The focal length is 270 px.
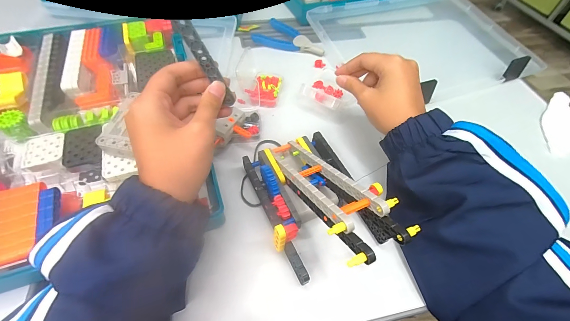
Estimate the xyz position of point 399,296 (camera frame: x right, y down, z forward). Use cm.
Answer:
(11.3, 13.4, 26.7)

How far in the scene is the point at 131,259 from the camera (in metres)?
0.183

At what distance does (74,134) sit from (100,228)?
0.177m

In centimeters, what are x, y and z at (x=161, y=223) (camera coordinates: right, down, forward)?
(-9.0, 4.6, 19.7)

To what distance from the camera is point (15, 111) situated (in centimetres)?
31.5

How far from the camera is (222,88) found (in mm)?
253

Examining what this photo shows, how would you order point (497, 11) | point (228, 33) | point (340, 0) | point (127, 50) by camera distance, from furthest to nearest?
point (497, 11) → point (340, 0) → point (228, 33) → point (127, 50)

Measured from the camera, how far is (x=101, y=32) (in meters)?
0.405

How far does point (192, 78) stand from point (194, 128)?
0.057 m

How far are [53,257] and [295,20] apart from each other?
55.5cm

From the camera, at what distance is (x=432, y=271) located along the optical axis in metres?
0.251

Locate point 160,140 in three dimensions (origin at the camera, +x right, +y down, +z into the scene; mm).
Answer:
(-94, -15, 205)

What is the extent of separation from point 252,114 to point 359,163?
0.517ft

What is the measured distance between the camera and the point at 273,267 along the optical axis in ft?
0.908

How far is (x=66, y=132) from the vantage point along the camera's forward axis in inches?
11.85

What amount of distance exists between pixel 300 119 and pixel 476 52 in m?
0.388

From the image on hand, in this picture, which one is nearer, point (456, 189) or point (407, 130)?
point (456, 189)

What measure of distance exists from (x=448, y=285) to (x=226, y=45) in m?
0.445

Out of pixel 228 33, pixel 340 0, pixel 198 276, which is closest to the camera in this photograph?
pixel 198 276

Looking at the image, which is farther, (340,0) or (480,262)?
(340,0)

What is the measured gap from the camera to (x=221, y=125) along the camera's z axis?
12.70 inches

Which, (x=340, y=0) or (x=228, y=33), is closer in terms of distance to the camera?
(x=228, y=33)

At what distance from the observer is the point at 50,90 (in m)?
0.334
